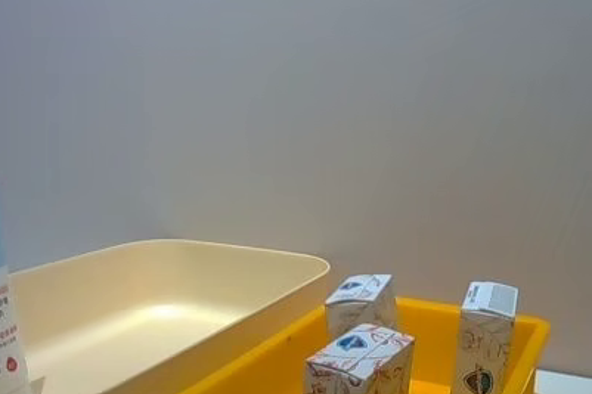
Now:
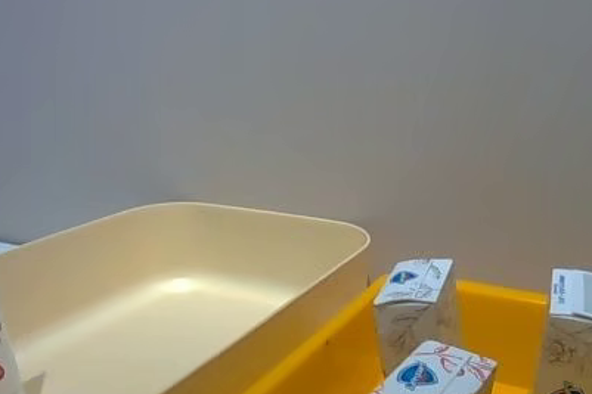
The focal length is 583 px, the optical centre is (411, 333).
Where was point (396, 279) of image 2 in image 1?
[344, 287]
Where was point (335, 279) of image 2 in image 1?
[299, 296]
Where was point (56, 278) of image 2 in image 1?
[58, 298]
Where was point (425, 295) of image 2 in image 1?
[366, 296]
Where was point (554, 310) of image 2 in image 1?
[465, 307]
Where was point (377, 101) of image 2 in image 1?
[337, 154]
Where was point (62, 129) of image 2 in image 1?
[66, 176]
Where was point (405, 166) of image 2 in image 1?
[360, 207]
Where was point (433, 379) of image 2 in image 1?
[363, 345]
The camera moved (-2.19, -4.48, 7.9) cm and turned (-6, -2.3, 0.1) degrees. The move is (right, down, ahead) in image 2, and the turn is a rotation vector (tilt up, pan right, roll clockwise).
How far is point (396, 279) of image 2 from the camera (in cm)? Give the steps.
Same point in image 1: (344, 287)
Lens distortion: small
With the camera's turn undone = (344, 287) rotated by (6, 2.3, -0.1) degrees = (367, 225)
Shift in y = 225 - 279 = -54 px
Pixels from centre = 225 - 333 = -108 px
Depth = (focal length * move down - pixels from centre * move ahead) / shift = (583 * (-4.48) - (-108) * 7.9) / (-54) = (-2611.84 - (-853.2)) / (-54) = -1758.64 / (-54) = 32.6 cm
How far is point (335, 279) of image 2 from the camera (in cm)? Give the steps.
Same point in image 1: (299, 296)
Lens distortion: small
With the camera's turn undone = (299, 296) rotated by (6, 2.3, -0.1) degrees = (322, 235)
Shift in y = 235 - 279 = -44 px
Pixels from centre = 235 - 333 = -98 px
Depth = (focal length * move down - pixels from centre * move ahead) / shift = (583 * (-4.48) - (-98) * 7.9) / (-44) = (-2611.84 - (-774.2)) / (-44) = -1837.64 / (-44) = 41.8 cm
